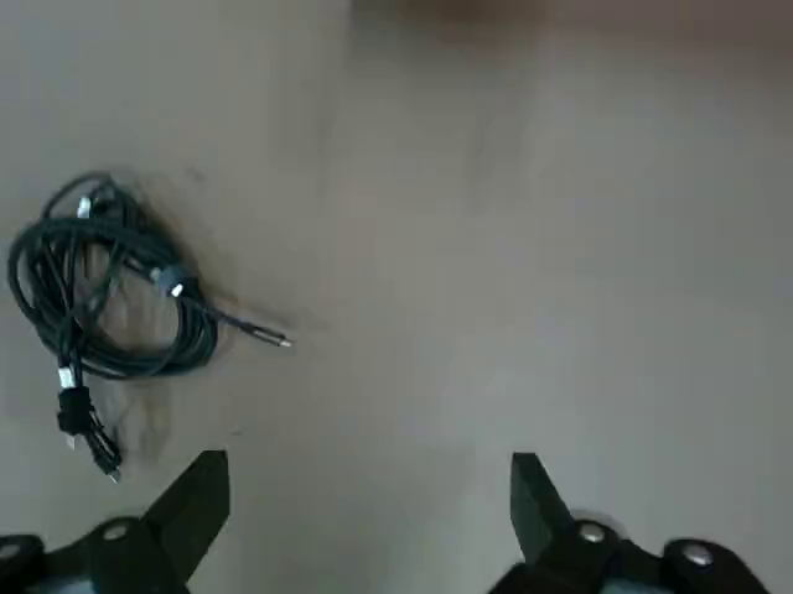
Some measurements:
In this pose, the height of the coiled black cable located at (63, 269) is 0.9 inches.
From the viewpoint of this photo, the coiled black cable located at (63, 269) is 14.6 inches away.
